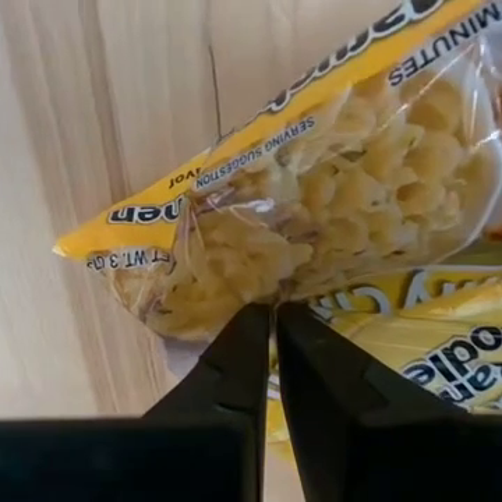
In the plane at right angles to the fingers, the tool must move to align with the crinkly yellow packet at pixel 374,181 by 20 millimetres right and 36 millimetres up.
